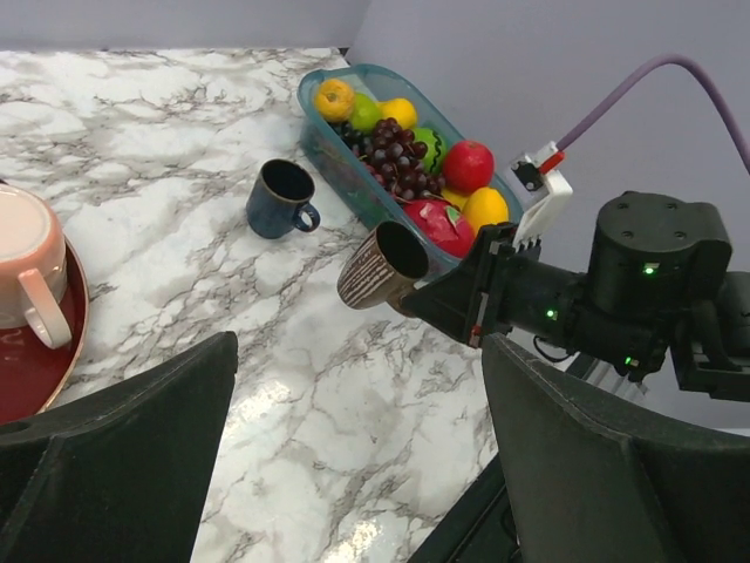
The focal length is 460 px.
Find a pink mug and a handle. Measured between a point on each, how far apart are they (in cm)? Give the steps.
Pink mug: pixel (32, 239), depth ≈ 33.7 cm
Handle: pixel (45, 319), depth ≈ 34.5 cm
Offset in the image plane ≈ 6.0 cm
Depth offset = 34.5 - 33.7 = 0.8 cm
Total distance = √(offset in the image plane² + depth offset²) = √(6.0² + 0.8²) = 6.1 cm
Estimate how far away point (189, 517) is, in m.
0.11
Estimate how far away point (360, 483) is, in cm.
45.8
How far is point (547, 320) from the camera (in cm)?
34.1
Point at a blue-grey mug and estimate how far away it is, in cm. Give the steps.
Position in the image: (279, 208)
Opposite edges: (272, 160), (286, 232)
Apparent size = √((286 - 272)² + (232 - 160)²) = 73 px
Real size ≈ 8.4 cm
Distance = focal length × real size / apparent size = 460 × 8.4 / 73 = 52.9 cm
